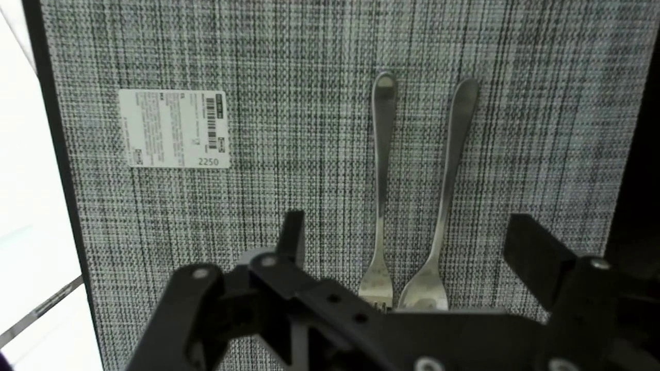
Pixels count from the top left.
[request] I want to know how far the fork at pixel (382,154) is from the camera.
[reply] 0.220m
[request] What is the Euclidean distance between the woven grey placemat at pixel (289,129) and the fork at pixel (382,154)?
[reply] 0.056m
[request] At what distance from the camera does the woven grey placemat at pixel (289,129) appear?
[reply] 0.219m
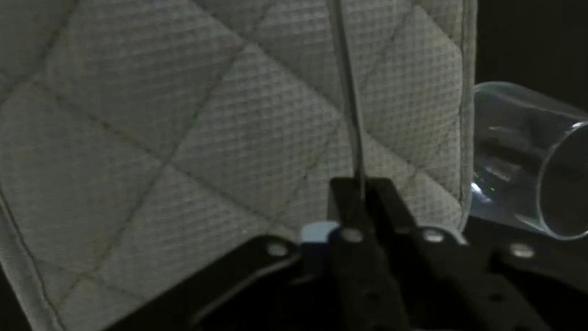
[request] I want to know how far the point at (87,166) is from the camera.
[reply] 0.176m
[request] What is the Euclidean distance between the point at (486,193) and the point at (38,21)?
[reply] 0.291m
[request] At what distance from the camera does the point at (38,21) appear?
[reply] 0.155m
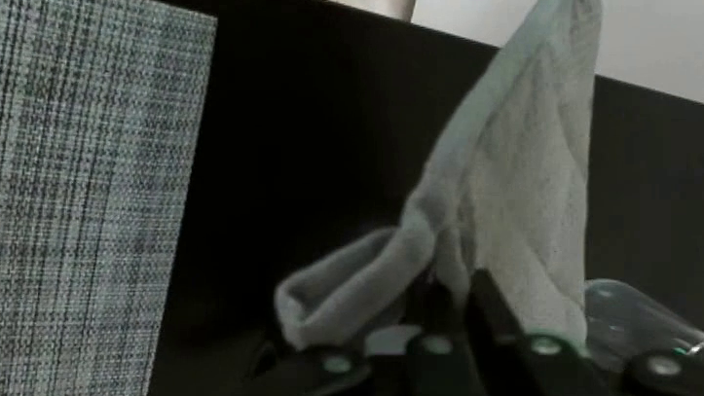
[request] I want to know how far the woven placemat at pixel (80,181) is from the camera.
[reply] 0.293m
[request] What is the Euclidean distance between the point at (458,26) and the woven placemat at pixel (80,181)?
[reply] 0.972m
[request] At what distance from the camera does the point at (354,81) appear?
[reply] 0.360m
